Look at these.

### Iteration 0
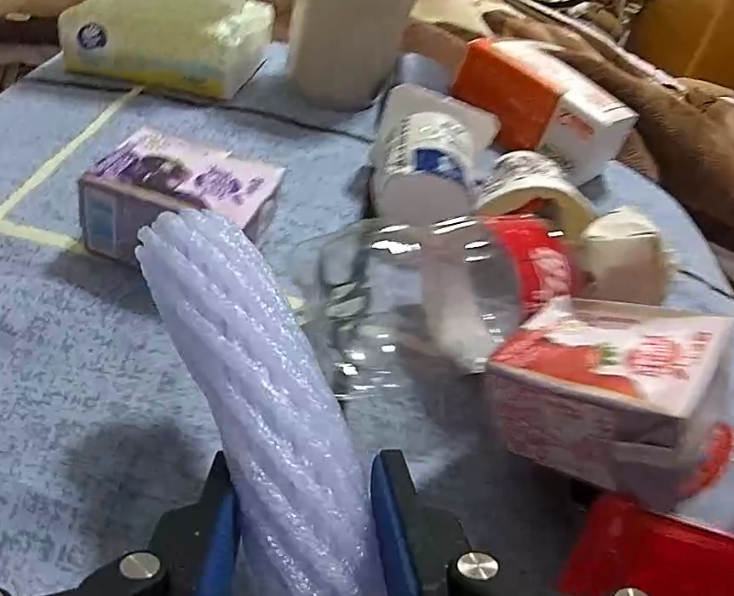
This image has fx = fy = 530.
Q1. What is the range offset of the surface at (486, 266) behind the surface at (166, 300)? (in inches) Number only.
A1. 2.6

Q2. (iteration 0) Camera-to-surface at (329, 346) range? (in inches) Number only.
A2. 7.1


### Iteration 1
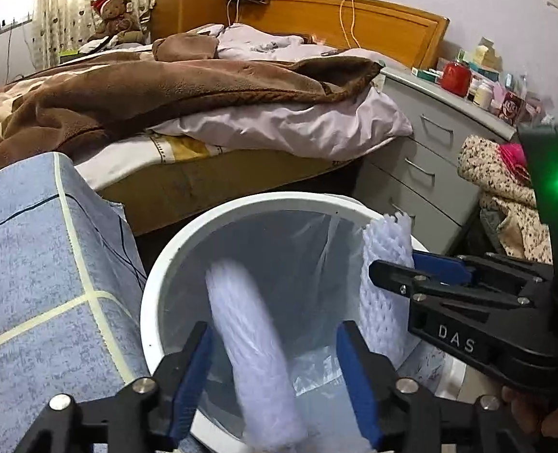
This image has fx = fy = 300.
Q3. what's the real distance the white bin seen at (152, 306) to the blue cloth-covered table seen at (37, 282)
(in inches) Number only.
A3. 4.3

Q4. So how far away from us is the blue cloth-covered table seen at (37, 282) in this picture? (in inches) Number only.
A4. 6.8

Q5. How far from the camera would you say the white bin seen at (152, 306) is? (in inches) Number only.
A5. 6.8

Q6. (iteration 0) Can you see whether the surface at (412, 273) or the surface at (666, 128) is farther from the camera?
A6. surface at (666, 128)

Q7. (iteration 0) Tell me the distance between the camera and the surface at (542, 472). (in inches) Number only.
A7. 7.4

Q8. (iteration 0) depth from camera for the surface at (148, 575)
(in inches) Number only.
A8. 2.6

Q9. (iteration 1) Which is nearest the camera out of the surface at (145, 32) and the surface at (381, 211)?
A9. surface at (381, 211)

